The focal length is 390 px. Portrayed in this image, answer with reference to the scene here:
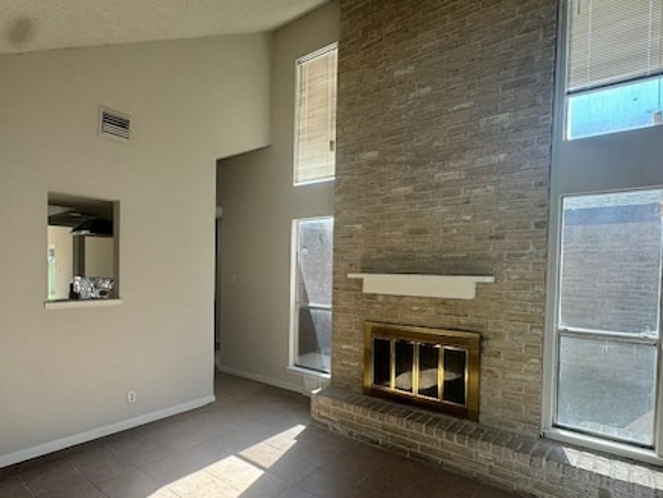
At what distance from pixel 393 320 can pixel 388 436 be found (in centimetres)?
111

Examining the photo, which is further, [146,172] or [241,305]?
[241,305]

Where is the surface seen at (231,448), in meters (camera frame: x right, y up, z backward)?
(-0.90, -1.78, -3.27)

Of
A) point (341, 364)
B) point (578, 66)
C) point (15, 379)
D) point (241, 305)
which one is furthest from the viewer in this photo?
point (241, 305)

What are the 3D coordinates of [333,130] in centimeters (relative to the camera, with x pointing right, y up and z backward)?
(-3, 143, -497)

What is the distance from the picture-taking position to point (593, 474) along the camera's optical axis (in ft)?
9.30

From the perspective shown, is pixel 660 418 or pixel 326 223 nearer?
pixel 660 418

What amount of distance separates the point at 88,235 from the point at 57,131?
1.17 m

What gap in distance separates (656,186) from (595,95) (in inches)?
33.5

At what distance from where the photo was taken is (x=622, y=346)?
3213 millimetres

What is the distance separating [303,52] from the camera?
5222mm

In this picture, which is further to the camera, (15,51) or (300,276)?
(300,276)

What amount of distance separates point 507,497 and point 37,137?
4.57 metres

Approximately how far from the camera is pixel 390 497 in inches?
110

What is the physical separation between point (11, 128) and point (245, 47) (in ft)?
9.98

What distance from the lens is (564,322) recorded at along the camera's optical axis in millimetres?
3418

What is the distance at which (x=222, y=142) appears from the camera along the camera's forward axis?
4636 mm

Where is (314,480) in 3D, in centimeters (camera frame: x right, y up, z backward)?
(-15, -178, -290)

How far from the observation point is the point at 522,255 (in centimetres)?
353

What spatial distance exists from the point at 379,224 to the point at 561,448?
7.97ft

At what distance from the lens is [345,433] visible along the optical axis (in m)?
3.82

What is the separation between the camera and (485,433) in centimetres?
335

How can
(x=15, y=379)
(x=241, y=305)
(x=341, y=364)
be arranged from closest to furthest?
(x=15, y=379) → (x=341, y=364) → (x=241, y=305)
